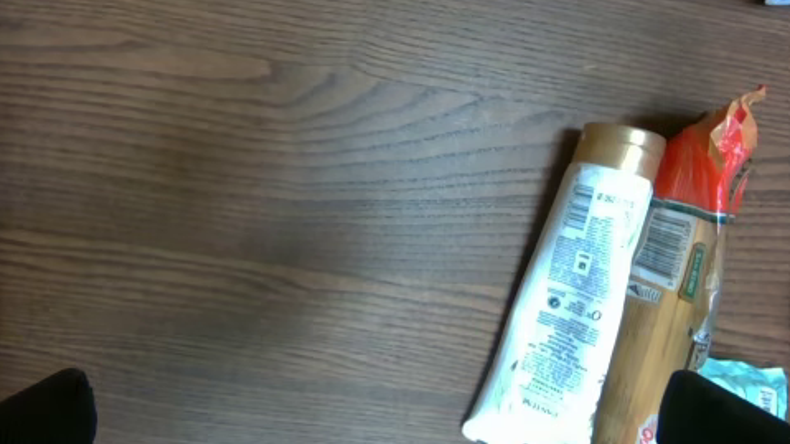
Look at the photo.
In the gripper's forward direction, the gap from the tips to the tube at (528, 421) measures 6.6 in.
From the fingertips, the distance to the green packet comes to 14.9 in.
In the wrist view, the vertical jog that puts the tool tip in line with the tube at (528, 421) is 7.5 in down.
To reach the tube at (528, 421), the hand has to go right.
